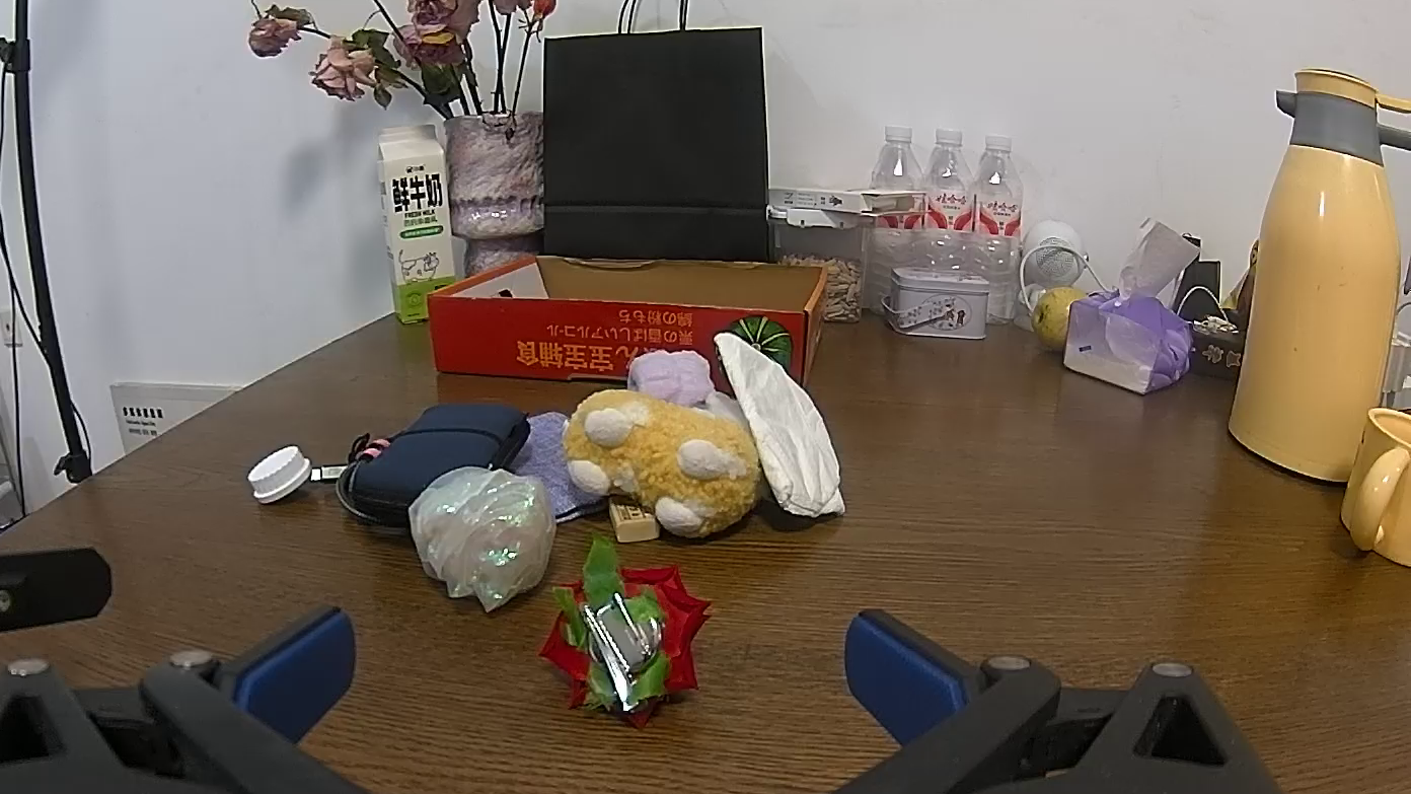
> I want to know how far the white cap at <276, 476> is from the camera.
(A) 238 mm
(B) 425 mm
B
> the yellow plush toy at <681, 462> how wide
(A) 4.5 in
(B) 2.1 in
B
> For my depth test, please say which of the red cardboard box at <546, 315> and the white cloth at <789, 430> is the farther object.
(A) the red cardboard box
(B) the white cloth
A
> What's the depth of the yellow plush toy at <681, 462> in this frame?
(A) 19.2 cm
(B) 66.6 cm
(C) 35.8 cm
C
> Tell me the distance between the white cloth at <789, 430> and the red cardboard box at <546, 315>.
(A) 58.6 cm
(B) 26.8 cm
B
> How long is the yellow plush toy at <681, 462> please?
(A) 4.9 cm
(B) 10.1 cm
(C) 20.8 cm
B
